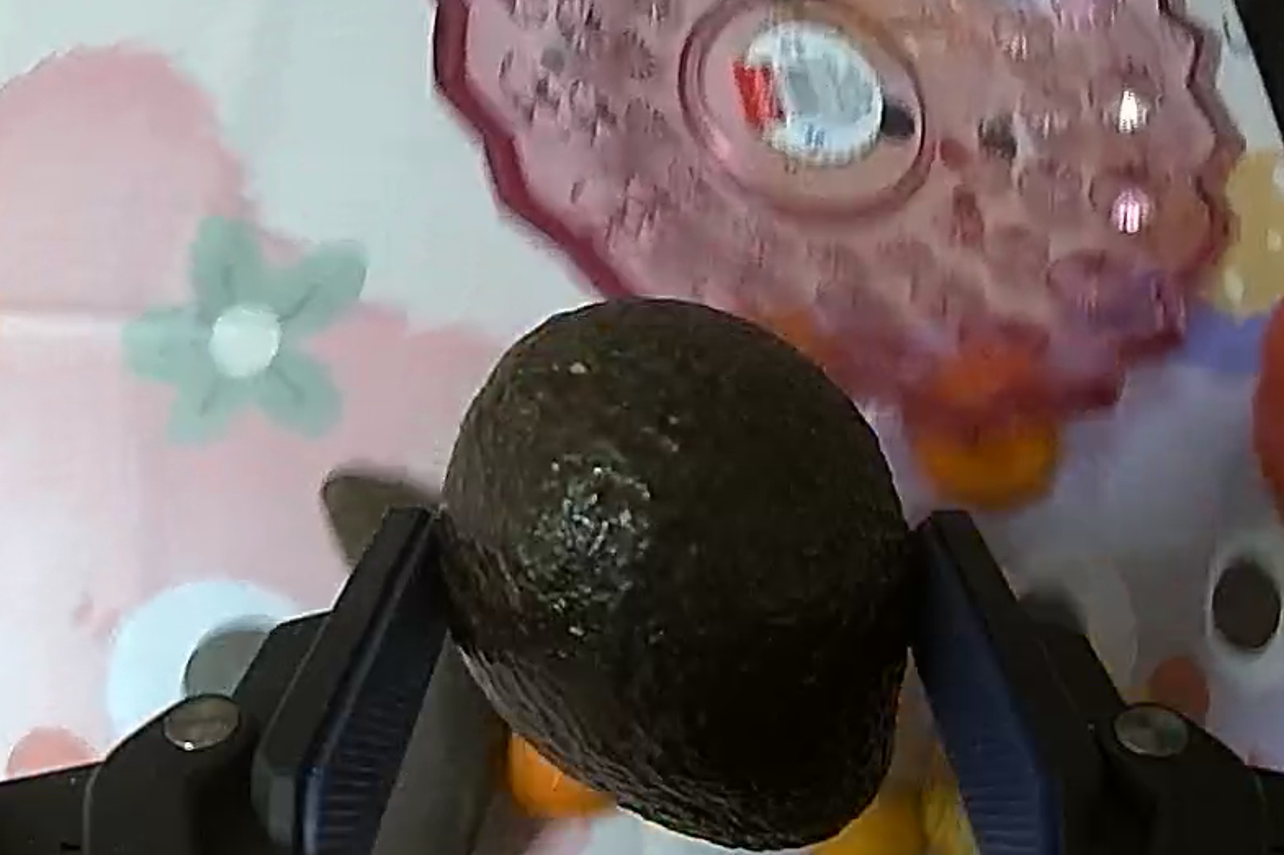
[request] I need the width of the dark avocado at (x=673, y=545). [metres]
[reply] 0.050
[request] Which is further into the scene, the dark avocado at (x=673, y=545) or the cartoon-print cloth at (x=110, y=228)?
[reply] cartoon-print cloth
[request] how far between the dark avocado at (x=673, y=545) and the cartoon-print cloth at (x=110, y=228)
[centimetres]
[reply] 25.9
